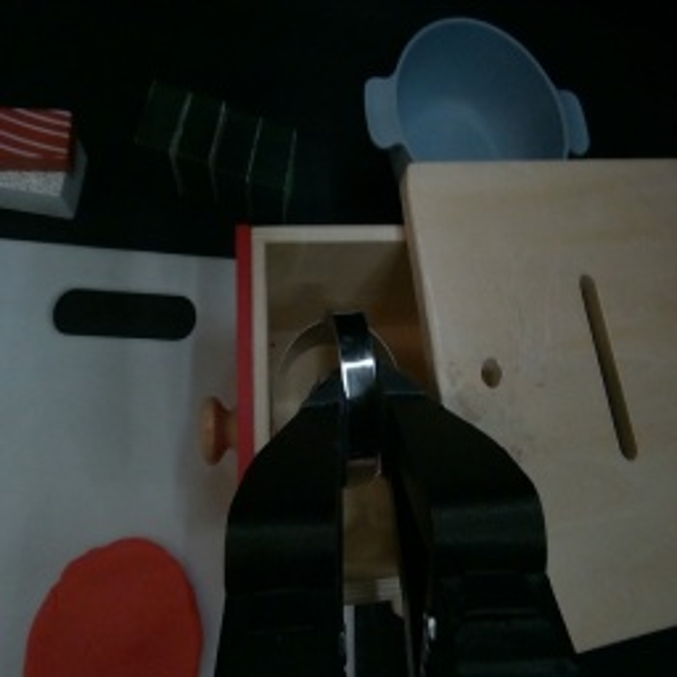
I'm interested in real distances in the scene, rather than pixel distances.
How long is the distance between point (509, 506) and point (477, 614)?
15 millimetres

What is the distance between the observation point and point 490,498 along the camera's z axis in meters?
0.07

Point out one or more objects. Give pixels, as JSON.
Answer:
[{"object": "metal cutter", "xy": [345, 358]}, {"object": "dark sushi roll", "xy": [228, 136]}, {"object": "wooden box", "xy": [543, 294]}]

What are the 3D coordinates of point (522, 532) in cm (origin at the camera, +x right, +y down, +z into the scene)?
(3.2, 2.5, 7.1)

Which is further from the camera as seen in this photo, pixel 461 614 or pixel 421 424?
pixel 421 424

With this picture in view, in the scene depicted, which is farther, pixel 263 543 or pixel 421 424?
pixel 421 424

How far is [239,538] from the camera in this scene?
0.07 m

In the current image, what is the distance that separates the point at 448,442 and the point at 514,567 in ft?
0.07

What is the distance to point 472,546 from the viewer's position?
71 millimetres

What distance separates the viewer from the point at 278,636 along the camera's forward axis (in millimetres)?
66

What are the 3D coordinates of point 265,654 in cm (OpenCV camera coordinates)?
(-1.1, 3.7, 6.4)

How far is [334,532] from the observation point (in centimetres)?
7.0

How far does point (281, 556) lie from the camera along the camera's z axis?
0.230 ft

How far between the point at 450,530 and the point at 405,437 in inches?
0.92

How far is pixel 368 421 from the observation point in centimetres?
12.1

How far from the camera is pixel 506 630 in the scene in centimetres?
6.6
